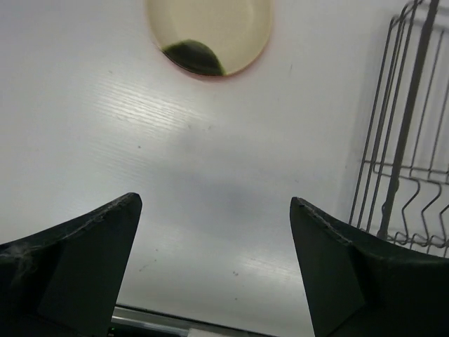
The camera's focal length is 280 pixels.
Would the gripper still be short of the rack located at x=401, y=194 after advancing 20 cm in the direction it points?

No

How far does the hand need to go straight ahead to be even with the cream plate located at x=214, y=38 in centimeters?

27.1 cm

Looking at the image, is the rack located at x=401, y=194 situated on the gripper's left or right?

Right

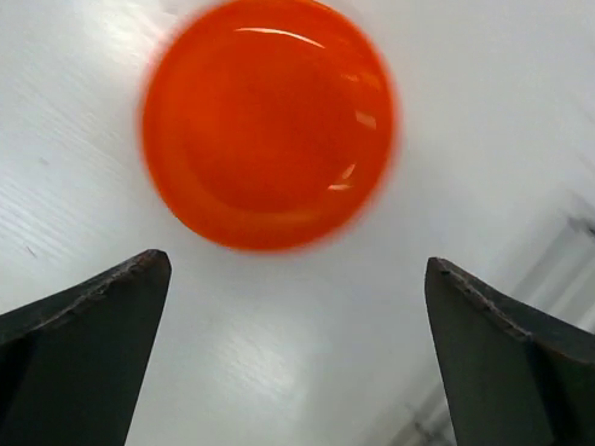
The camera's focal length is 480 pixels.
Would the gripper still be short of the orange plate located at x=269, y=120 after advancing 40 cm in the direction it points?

No

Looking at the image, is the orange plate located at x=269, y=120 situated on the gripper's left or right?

Left

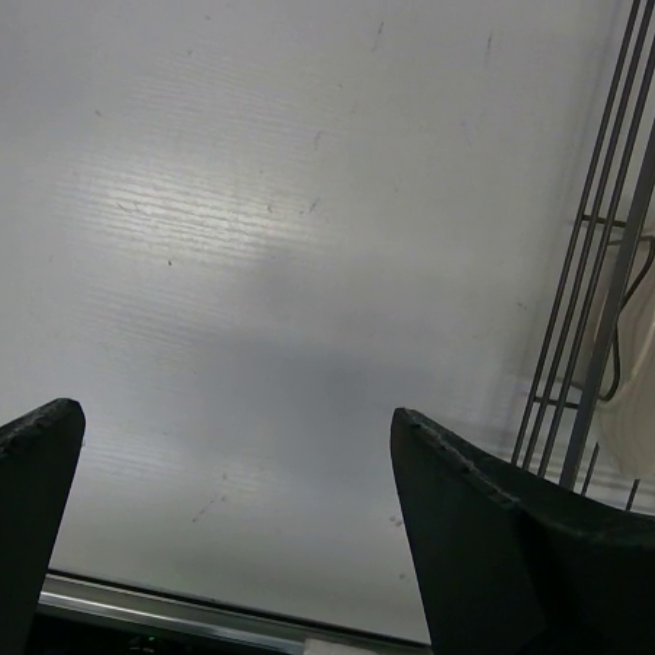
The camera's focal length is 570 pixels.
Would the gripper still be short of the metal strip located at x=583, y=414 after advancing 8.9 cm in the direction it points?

No

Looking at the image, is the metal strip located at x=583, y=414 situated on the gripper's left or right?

Right

